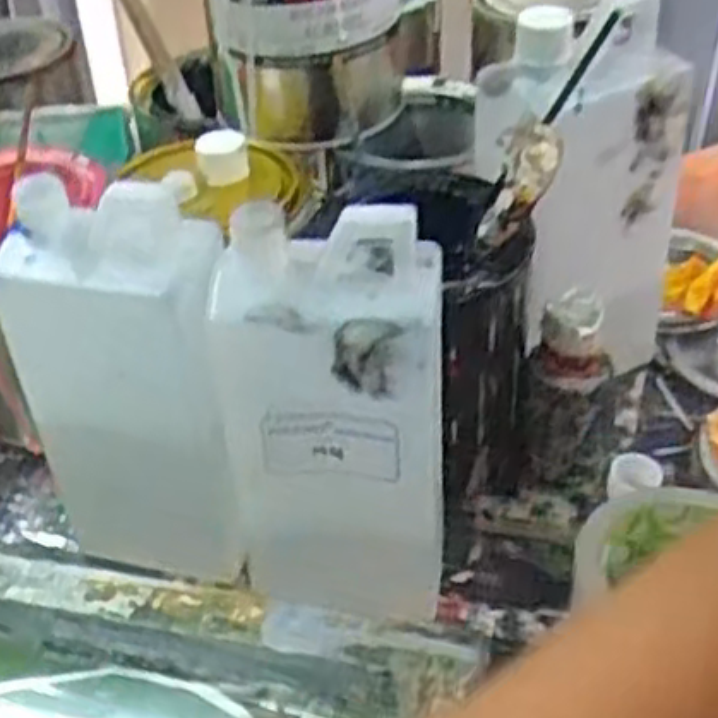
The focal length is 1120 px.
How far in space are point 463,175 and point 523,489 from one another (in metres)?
0.169

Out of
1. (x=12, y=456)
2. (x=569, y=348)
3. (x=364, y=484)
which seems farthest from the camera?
(x=12, y=456)

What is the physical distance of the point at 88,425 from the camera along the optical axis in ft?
1.743

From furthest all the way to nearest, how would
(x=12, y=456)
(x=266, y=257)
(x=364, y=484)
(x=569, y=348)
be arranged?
(x=12, y=456)
(x=569, y=348)
(x=364, y=484)
(x=266, y=257)

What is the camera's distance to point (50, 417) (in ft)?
1.744

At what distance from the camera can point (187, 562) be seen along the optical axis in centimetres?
59.2

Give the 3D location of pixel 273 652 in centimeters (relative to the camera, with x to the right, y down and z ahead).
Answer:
(-3.7, 12.8, 48.4)

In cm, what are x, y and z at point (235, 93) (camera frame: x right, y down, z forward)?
(-6.8, -14.5, 61.3)

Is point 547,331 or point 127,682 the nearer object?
point 127,682

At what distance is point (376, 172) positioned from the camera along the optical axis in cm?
60.5

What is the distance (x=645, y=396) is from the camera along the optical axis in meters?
0.687

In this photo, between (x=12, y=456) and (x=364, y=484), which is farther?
(x=12, y=456)

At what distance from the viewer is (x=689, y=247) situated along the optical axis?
0.771 meters

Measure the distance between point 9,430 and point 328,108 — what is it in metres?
0.265

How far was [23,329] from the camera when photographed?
49.6cm

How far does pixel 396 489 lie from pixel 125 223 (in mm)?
168

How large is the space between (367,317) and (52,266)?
0.470 ft

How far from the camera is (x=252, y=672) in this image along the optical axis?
19.41 inches

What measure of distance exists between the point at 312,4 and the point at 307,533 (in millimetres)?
263

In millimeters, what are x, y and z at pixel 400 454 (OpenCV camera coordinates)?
(18, 42, 487)

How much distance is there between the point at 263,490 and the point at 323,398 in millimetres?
67

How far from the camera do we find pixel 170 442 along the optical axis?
1.744 ft
